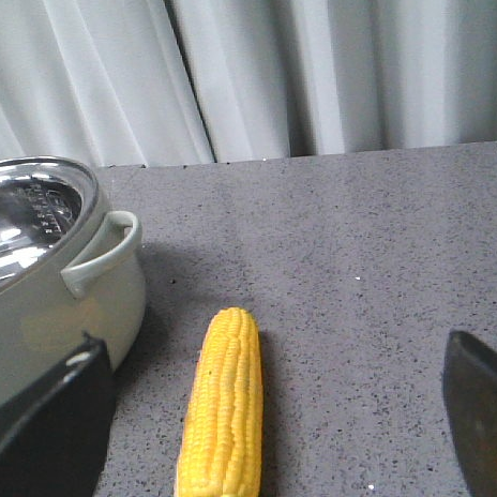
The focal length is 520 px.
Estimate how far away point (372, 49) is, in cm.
65.1
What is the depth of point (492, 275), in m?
0.44
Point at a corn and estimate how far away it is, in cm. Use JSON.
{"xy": [219, 464], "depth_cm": 29.1}
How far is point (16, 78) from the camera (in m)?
0.76
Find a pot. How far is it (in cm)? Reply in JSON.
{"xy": [32, 266], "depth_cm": 33.3}
